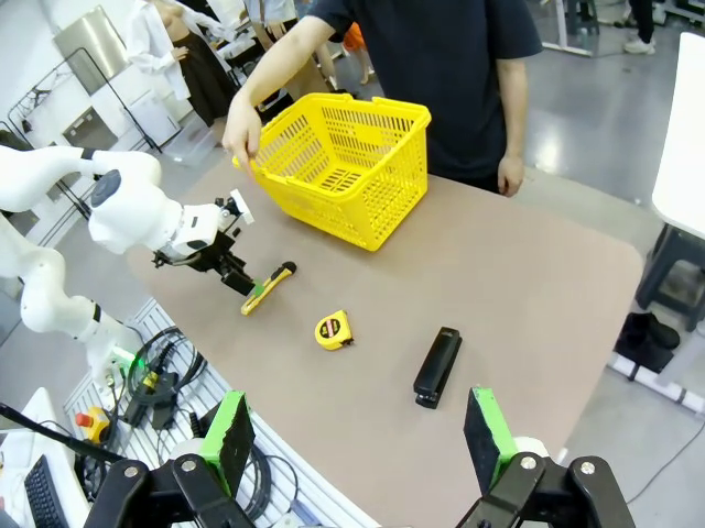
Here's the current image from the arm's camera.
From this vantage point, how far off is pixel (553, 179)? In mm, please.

It's roughly 1928 millimetres from the lens.

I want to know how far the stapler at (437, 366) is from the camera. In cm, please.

I'd estimate 54.8 centimetres.

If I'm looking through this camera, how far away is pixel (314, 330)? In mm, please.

Roughly 703 millimetres from the viewpoint.

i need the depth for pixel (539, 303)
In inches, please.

Maybe 23.2 inches.

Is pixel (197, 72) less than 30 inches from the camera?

Nope.

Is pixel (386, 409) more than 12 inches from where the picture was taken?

Yep.

